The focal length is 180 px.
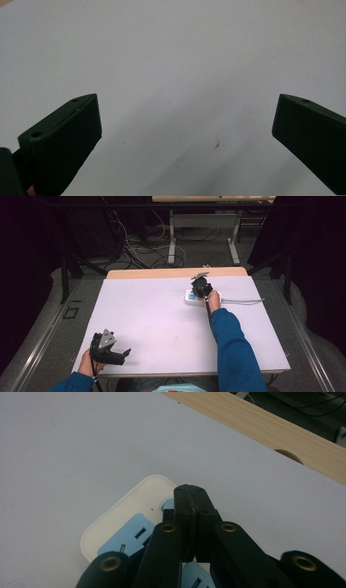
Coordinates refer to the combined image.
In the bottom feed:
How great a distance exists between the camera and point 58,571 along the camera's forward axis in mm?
114

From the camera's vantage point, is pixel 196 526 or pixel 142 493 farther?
pixel 142 493

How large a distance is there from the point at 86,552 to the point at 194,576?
2.29 inches

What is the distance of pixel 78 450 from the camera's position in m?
0.160

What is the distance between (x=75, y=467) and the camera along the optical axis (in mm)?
152

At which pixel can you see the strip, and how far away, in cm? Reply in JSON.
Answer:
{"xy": [134, 514], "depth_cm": 10.6}

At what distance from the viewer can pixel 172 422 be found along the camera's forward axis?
0.190m

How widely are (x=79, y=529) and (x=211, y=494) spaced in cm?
10.7

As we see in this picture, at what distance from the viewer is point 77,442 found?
164 millimetres

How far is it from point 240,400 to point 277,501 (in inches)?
6.27

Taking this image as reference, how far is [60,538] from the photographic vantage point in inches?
4.87

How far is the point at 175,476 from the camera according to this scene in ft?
0.523

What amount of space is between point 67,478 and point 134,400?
115 millimetres

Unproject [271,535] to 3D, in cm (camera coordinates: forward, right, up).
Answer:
(14.3, 8.0, -3.8)

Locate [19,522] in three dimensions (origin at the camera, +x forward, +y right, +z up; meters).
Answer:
(0.126, -0.109, -0.023)

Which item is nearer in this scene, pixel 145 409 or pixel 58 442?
pixel 58 442

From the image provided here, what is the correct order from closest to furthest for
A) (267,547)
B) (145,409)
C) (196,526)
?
(196,526) < (267,547) < (145,409)

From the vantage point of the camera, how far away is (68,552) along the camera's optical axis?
0.120m
